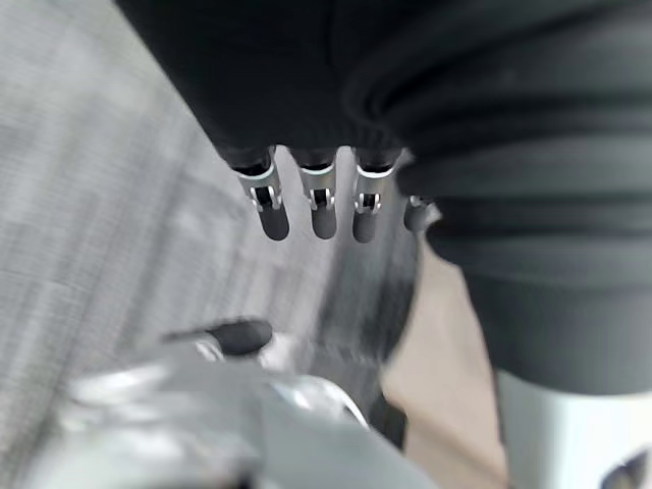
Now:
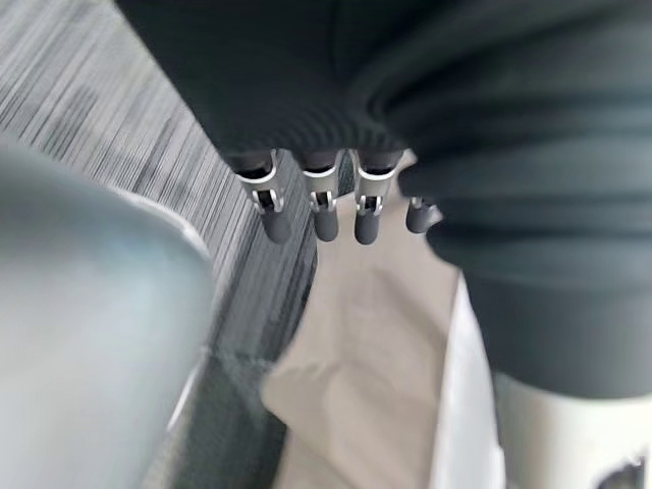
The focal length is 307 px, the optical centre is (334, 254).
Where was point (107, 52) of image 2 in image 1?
hidden
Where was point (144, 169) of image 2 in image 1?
hidden
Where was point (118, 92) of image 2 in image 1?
hidden
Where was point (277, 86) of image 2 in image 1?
on the gripper
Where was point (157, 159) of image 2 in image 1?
hidden
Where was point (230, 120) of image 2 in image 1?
on the gripper
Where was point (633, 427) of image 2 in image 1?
on the gripper
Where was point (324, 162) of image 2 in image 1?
on the gripper
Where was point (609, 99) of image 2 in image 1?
on the gripper
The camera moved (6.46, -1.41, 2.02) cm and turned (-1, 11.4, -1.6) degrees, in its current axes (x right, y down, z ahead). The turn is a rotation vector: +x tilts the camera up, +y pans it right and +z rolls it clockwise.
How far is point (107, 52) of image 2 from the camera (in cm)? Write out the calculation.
In image 1: hidden, so can't triangulate
Depth by eye: about 49.3 cm
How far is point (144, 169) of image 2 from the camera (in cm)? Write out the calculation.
In image 1: hidden, so can't triangulate
Depth by eye: about 49.7 cm
